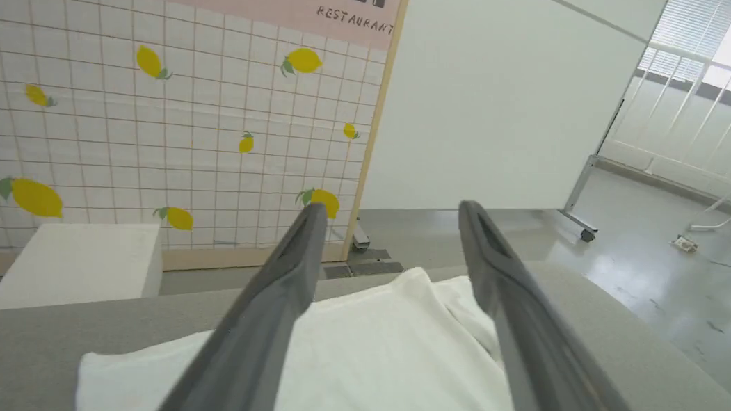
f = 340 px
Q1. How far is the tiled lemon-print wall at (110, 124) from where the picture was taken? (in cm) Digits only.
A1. 67

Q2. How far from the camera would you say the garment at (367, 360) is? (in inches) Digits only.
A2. 13

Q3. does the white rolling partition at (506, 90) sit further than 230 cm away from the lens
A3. no

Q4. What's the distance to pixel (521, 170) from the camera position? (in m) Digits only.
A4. 1.39

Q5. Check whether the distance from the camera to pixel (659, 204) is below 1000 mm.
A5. no

